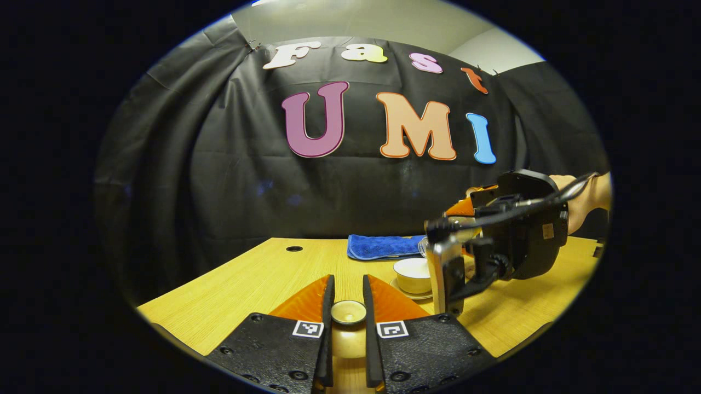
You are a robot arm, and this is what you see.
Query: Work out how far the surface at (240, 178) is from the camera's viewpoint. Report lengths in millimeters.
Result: 566
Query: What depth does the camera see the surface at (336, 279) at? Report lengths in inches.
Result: 12.2
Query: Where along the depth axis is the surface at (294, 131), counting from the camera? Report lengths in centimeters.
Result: 58.1
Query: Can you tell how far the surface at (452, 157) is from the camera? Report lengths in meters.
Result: 0.590
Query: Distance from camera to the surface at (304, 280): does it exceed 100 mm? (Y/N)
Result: Y
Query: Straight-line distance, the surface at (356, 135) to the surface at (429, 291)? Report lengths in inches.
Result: 22.3
